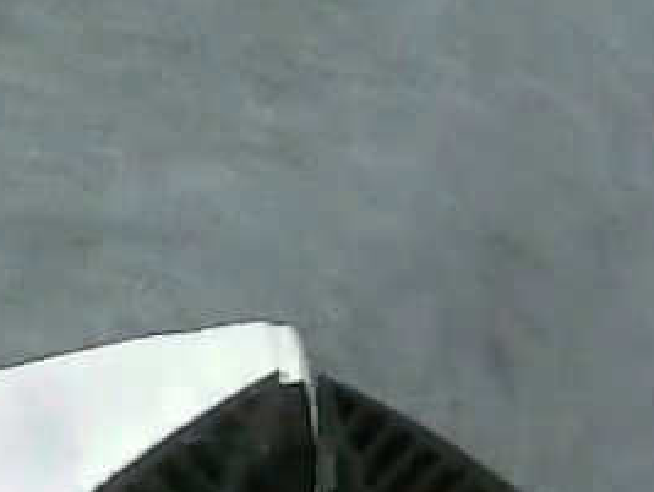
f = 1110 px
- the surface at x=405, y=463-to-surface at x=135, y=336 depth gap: 215 mm.
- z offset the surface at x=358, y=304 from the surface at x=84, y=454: 56 mm.
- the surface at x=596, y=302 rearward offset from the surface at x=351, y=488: 272 mm.
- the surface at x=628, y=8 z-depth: 450 mm.
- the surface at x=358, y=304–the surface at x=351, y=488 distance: 242 mm.
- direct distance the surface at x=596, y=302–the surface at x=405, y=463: 285 mm.
